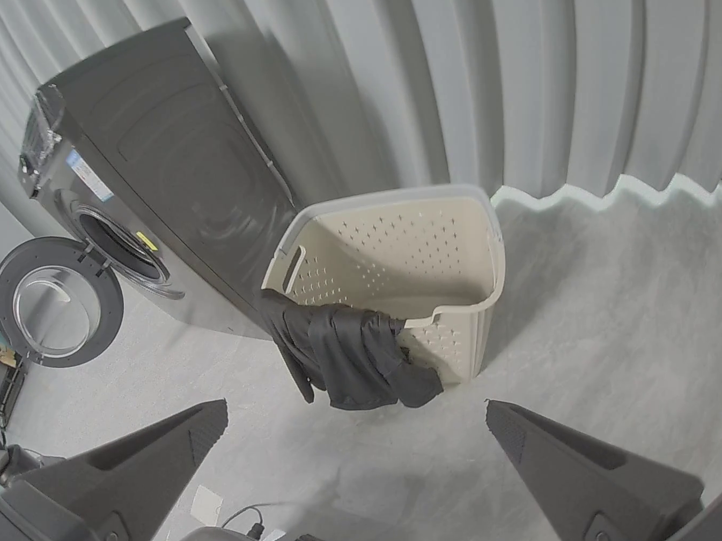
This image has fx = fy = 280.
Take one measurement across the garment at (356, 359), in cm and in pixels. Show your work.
Actual size ≈ 30.2 cm
Endpoints: (274, 342), (440, 378)
Size in the image = √((440 − 274)² + (378 − 342)²) = 170 px
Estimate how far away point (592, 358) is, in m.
0.478
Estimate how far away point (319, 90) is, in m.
0.706
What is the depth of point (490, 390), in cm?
53.6
